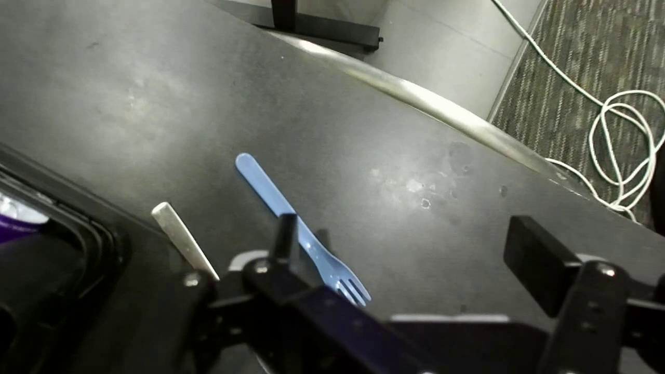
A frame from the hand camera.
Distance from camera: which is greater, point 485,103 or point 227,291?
Point 485,103.
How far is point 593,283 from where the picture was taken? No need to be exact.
4 in.
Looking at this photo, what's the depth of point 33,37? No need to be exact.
13 in.
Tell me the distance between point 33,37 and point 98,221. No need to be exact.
8 in.
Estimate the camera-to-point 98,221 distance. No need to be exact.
11 in.
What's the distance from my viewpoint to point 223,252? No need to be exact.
14 in.
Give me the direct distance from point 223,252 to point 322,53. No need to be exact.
10 in.
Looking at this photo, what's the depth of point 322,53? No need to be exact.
17 in.
